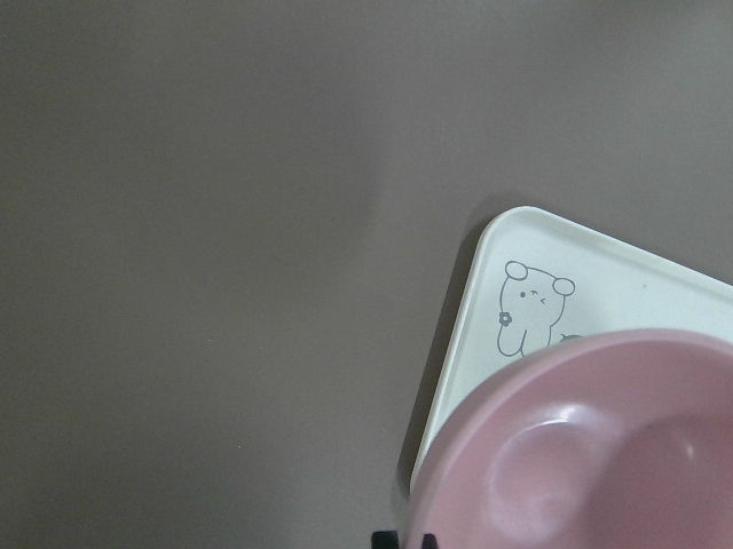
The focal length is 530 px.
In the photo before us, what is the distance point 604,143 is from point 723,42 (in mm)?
143

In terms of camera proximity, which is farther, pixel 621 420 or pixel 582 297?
pixel 582 297

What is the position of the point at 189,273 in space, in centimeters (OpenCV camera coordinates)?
(-9.7, -0.2, 29.0)

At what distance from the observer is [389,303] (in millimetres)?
331

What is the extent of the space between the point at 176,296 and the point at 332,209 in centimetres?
10.0

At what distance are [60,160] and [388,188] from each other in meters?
0.177

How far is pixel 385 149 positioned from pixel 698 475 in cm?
22.7

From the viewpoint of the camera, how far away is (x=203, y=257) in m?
0.292

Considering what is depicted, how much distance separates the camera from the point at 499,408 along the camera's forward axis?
198mm

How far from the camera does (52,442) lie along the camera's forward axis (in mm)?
273

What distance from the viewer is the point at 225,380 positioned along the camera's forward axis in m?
0.301

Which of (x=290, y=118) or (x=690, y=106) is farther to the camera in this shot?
(x=690, y=106)

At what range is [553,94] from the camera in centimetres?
36.1

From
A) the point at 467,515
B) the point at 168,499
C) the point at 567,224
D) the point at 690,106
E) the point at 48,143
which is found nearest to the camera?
the point at 467,515

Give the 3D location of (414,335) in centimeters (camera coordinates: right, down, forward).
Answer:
(3.0, 3.7, 33.8)

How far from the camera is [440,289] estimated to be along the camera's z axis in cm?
34.2

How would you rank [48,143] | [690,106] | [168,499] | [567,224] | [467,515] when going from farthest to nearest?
[690,106] → [567,224] → [168,499] → [48,143] → [467,515]

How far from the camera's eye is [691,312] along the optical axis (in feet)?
1.367

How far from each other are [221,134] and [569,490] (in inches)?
9.57

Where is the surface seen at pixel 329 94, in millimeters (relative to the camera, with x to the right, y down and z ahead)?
(-22, -107, 309)

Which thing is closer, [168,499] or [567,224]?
[168,499]

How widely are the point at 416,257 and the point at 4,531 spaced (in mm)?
266

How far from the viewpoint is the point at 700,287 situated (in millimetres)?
417
